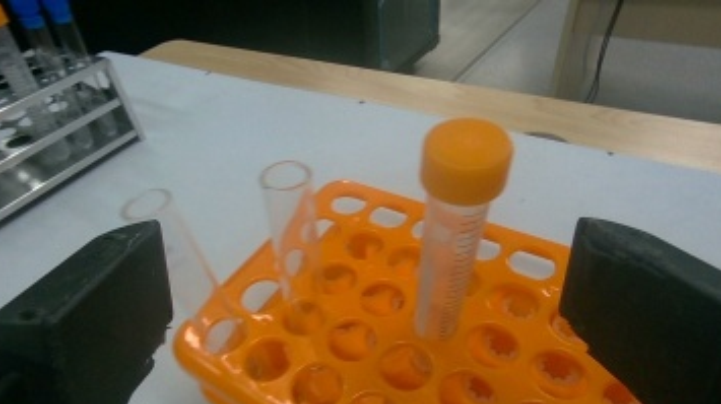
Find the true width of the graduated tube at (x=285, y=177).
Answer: about 1.4 cm
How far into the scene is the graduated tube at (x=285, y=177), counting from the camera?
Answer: about 13.1 cm
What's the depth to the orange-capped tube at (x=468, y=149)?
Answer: about 10.1 cm
